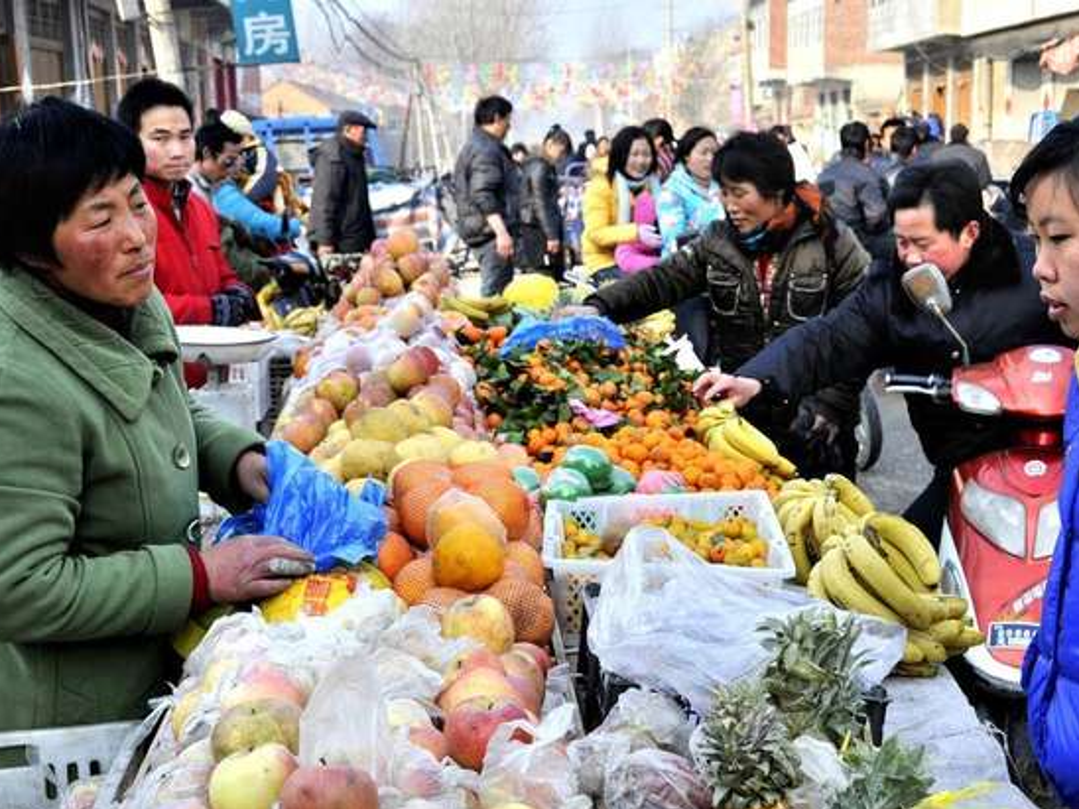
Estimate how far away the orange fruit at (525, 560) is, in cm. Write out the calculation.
Edges: (525, 541), (525, 579)
True span ≈ 9.9 cm
Apparent span = 579 - 541 = 38 px
Focal length ≈ 1300 px
Distance from the camera = focal length · true span / apparent span = 1300 · 9.9 / 38 = 338.7 cm
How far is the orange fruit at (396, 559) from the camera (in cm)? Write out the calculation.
Edges: (406, 539), (379, 570)
True span ≈ 10.4 cm
Apparent span = √((406 - 379)² + (570 - 539)²) = 41 px
Distance from the camera = focal length · true span / apparent span = 1300 · 10.4 / 41 = 329.8 cm
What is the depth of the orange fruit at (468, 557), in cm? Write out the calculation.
Edges: (431, 555), (506, 555)
True span ≈ 18.2 cm
Apparent span = 506 - 431 = 75 px
Distance from the camera = focal length · true span / apparent span = 1300 · 18.2 / 75 = 315.5 cm
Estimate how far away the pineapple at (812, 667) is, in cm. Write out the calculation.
Edges: (815, 606), (816, 736)
True span ≈ 23.3 cm
Apparent span = √((816 - 815)² + (736 - 606)²) = 130 px
Distance from the camera = focal length · true span / apparent span = 1300 · 23.3 / 130 = 233.0 cm
